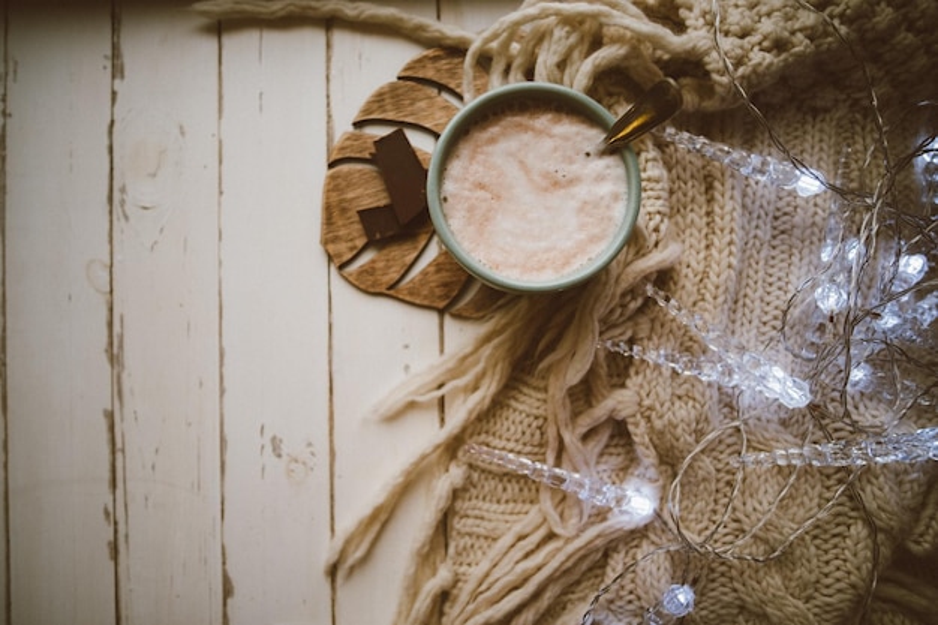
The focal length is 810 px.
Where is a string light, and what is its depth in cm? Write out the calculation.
Pixel: (718, 358)
Edges: (606, 340), (809, 397)
Span in pixels = √((809 − 606)² + (397 − 340)²) = 211 px
Physical span ≈ 10.7 cm
Depth = focal length × physical span ÷ span in pixels = 810 × 10.7 ÷ 211 = 41.1 cm
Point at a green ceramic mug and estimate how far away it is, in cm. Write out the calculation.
Pixel: (549, 219)
Edges: (472, 101), (588, 278)
Span in pixels = √((588 − 472)² + (278 − 101)²) = 212 px
Physical span ≈ 10.2 cm
Depth = focal length × physical span ÷ span in pixels = 810 × 10.2 ÷ 212 = 39.0 cm
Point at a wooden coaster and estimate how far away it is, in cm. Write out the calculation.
Pixel: (373, 195)
Edges: (397, 297), (415, 57)
Span in pixels = √((415 − 397)² + (297 − 57)²) = 241 px
Physical span ≈ 12.9 cm
Depth = focal length × physical span ÷ span in pixels = 810 × 12.9 ÷ 241 = 43.4 cm
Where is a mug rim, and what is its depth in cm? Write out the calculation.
Pixel: (468, 123)
Edges: (486, 92), (577, 284)
Span in pixels = √((577 − 486)² + (284 − 92)²) = 212 px
Physical span ≈ 10.2 cm
Depth = focal length × physical span ÷ span in pixels = 810 × 10.2 ÷ 212 = 39.0 cm
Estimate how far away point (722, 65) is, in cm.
40.2
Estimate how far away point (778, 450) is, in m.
0.41
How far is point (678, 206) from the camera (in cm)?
42.6
